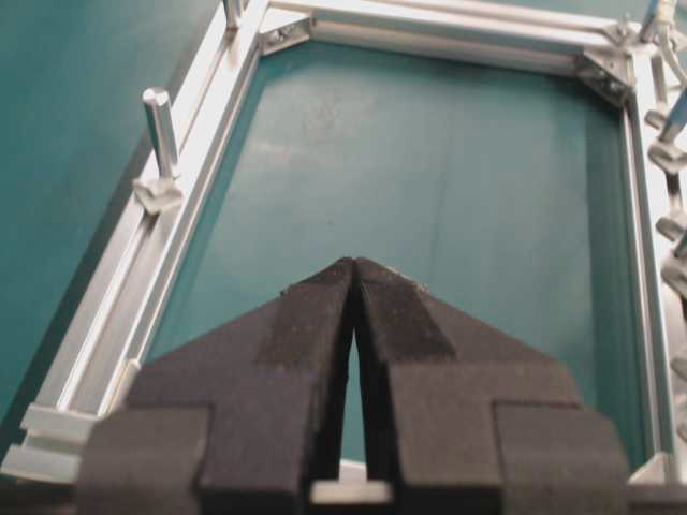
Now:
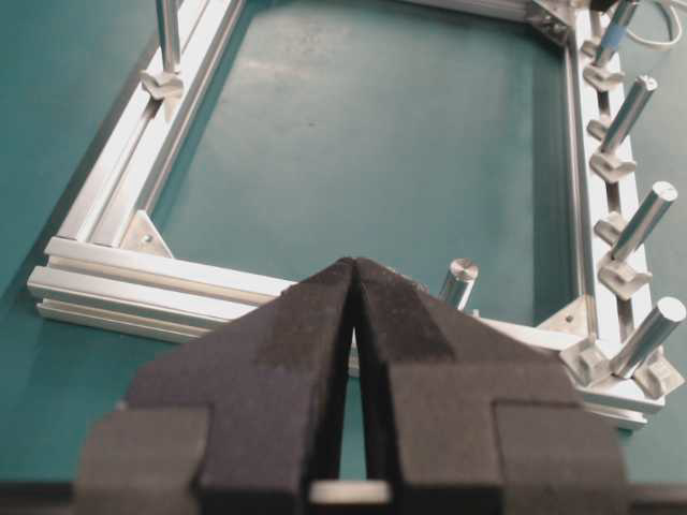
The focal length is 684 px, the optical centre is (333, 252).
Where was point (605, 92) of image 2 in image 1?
[675, 175]
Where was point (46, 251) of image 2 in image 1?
[23, 425]
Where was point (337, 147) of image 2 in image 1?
[361, 251]
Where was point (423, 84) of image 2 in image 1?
[459, 162]
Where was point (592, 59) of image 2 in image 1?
[658, 132]
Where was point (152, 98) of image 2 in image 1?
[147, 212]
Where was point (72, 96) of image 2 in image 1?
[62, 199]
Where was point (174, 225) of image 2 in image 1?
hidden
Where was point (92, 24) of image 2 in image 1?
[86, 105]
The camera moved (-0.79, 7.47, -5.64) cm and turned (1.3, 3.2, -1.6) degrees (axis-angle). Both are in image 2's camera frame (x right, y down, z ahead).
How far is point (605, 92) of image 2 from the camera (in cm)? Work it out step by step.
Same point in image 1: (675, 175)
Lens distortion: small
Corrected for the turn = (675, 175) rotated by (-1.3, -3.2, 1.6) degrees = (630, 201)
Disparity in y = 201 - 92 = 109 px
Pixels from centre = 201 - 252 = -51 px
Depth = (focal length * move down - pixels from centre * move ahead) / disparity = (684 * 7.47 - (-51) * (-5.64)) / 109 = (5109.48 - 287.64) / 109 = 4821.84 / 109 = 44.2 cm
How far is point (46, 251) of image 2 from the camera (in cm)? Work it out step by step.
Same point in image 1: (23, 425)
Lens distortion: small
Corrected for the turn = (23, 425) rotated by (-1.3, -3.2, 1.6) degrees = (-31, 437)
Disparity in y = 437 - 251 = 186 px
Pixels from centre = 437 - 252 = 185 px
Depth = (focal length * move down - pixels from centre * move ahead) / disparity = (684 * 7.47 - 185 * (-5.64)) / 186 = (5109.48 - (-1043.4)) / 186 = 6152.88 / 186 = 33.1 cm
